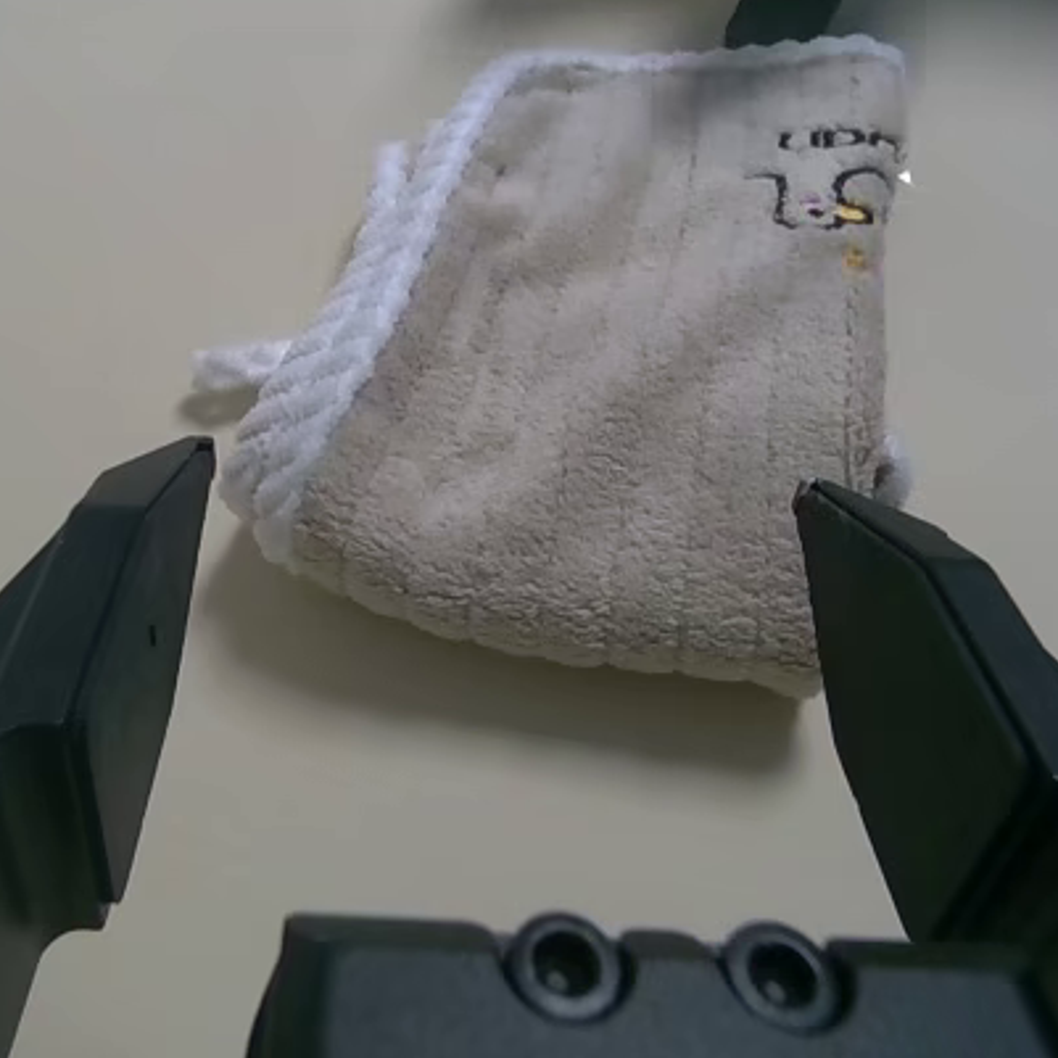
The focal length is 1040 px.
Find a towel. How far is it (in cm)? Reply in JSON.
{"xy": [552, 415], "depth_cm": 22.3}
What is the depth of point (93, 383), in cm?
27.5
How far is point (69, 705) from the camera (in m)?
0.079
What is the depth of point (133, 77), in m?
0.362
